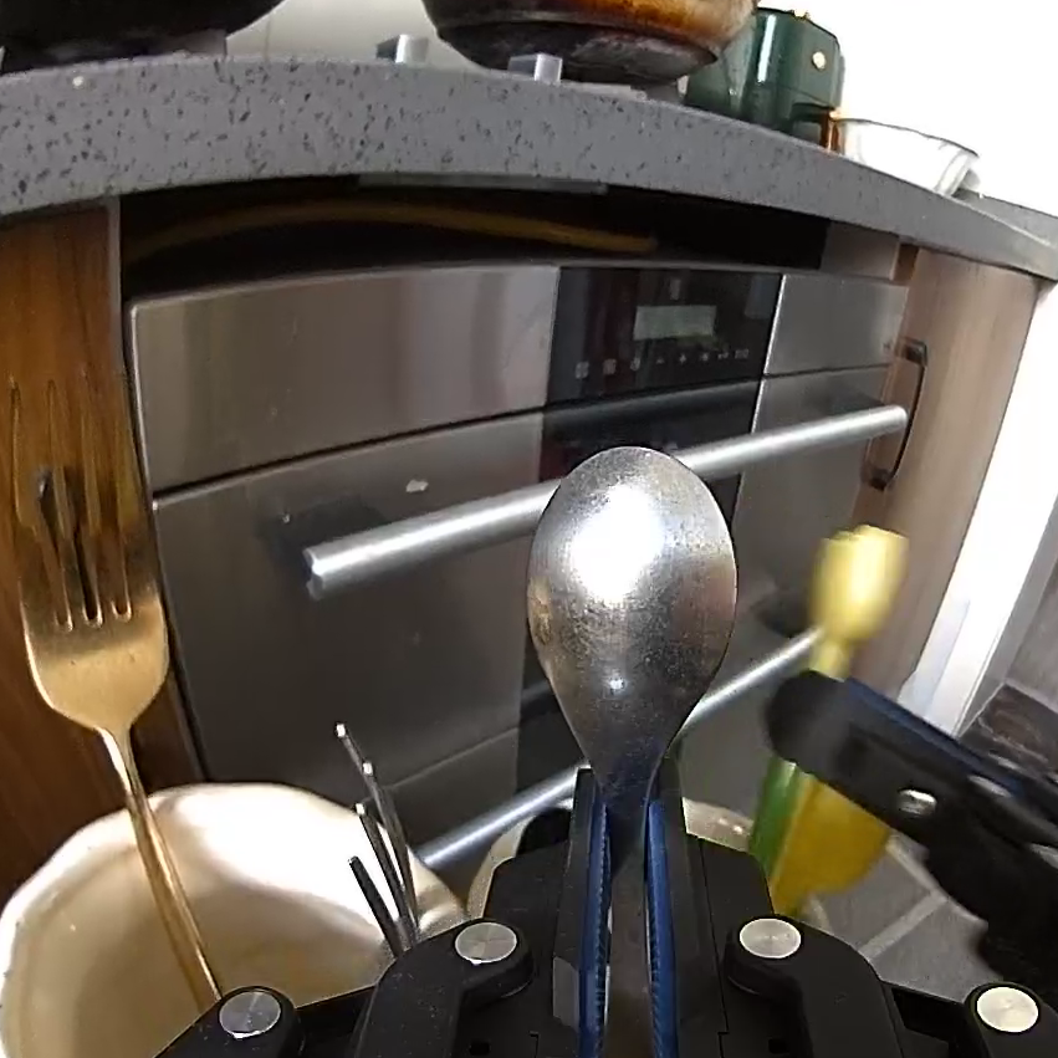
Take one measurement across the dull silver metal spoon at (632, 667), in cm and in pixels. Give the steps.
Actual span ≈ 5.8 cm
Endpoints: (632, 448), (632, 857)
Span in pixels = 857 − 448 = 409 px
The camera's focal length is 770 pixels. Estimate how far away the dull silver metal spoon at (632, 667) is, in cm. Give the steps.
Depth = focal length × actual span ÷ span in pixels = 770 × 5.8 ÷ 409 = 10.9 cm
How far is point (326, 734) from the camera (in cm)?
37.1
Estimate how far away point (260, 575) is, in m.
0.30
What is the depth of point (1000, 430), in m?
0.98
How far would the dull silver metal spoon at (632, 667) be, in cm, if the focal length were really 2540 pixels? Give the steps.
Depth = focal length × actual span ÷ span in pixels = 2540 × 5.8 ÷ 409 = 36.0 cm
